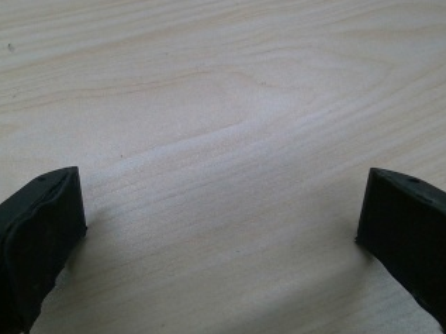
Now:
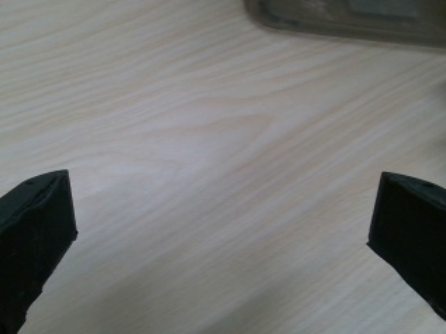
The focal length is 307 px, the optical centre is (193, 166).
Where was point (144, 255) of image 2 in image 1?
[361, 150]
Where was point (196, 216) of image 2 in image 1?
[412, 118]
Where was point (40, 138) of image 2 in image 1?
[230, 30]
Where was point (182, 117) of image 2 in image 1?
[379, 22]
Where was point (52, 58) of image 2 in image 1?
out of view
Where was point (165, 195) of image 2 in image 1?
[374, 95]
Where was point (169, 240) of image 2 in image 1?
[386, 138]
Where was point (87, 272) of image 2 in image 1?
[303, 158]
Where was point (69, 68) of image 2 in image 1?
out of view
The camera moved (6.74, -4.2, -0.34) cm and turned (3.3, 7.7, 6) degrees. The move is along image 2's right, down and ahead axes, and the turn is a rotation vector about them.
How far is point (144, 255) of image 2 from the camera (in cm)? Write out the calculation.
In image 1: (361, 150)
Lens distortion: small
Corrected for the turn = (361, 150) rotated by (-3.3, -7.7, -6) degrees = (309, 154)
Disparity in x = 309 − 144 = 165 px
Pixels from centre = 309 − 193 = 116 px
Depth = (focal length × move right − pixels from centre × move ahead) / disparity = (307 × 6.74 − 116 × (-0.34)) / 165 = (2069.18 − (-39.44)) / 165 = 2108.62 / 165 = 12.8 cm
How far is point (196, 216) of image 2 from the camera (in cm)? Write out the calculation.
In image 1: (412, 118)
Lens distortion: small
Corrected for the turn = (412, 118) rotated by (-3.3, -7.7, -6) degrees = (349, 120)
Disparity in x = 349 − 196 = 153 px
Pixels from centre = 349 − 193 = 156 px
Depth = (focal length × move right − pixels from centre × move ahead) / disparity = (307 × 6.74 − 156 × (-0.34)) / 153 = (2069.18 − (-53.04)) / 153 = 2122.22 / 153 = 13.9 cm
